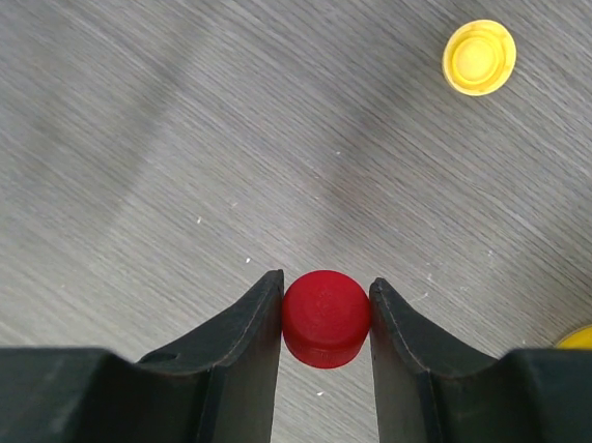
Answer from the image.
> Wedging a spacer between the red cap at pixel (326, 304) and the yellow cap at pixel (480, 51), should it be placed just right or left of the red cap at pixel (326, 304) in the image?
right
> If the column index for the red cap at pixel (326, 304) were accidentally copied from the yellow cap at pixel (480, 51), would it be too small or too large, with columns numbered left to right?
too large
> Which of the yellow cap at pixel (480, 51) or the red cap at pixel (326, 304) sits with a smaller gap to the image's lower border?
the red cap
